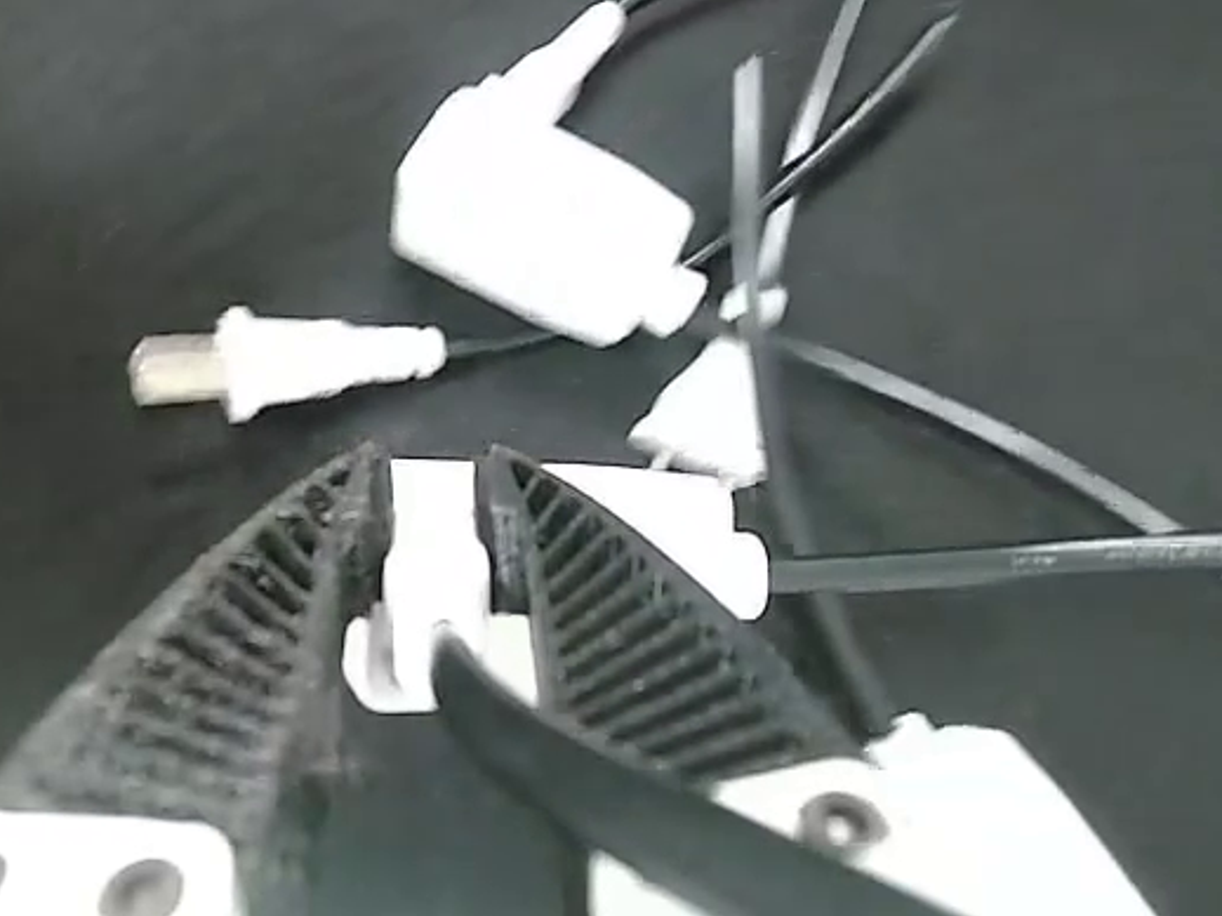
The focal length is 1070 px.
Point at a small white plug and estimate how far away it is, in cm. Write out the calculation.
Pixel: (260, 361)
Endpoints: (134, 389), (392, 327)
Apparent size = sqrt((392 - 134)^2 + (389 - 327)^2) = 265 px
Physical size ≈ 4.8 cm
Depth = focal length * physical size / apparent size = 1070 * 4.8 / 265 = 19.4 cm
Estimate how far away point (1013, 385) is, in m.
0.218
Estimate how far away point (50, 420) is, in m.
0.193
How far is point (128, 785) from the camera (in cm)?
8.1
